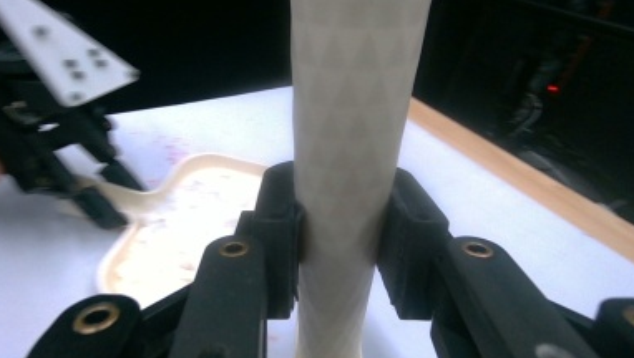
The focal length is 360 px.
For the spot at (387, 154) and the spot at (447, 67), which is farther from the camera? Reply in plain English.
the spot at (447, 67)
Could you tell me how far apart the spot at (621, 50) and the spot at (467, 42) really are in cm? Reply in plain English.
About 71 centimetres, straight-line.
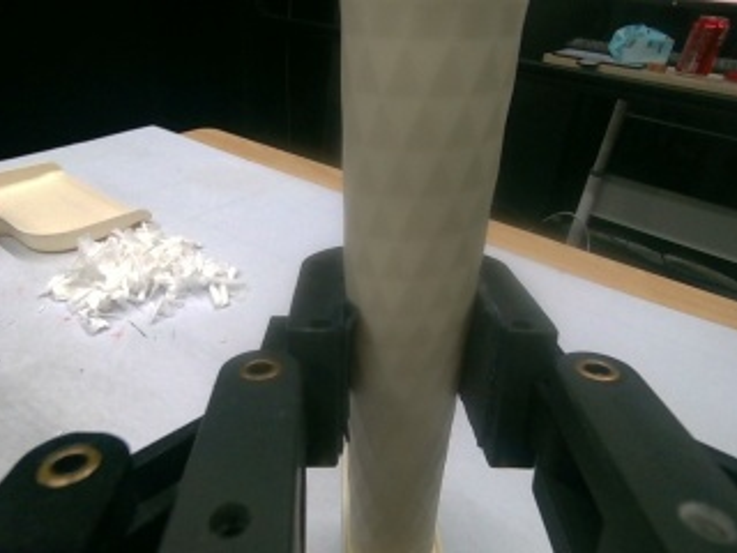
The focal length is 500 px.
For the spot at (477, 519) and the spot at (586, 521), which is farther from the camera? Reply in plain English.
the spot at (477, 519)
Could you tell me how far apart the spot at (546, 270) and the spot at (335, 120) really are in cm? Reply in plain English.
About 127 centimetres, straight-line.
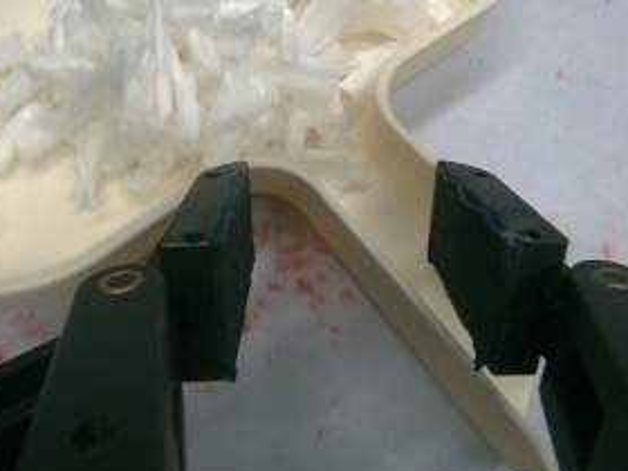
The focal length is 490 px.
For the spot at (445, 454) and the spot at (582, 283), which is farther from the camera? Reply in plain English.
the spot at (445, 454)
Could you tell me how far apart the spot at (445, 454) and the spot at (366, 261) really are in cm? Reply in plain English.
About 5 centimetres, straight-line.
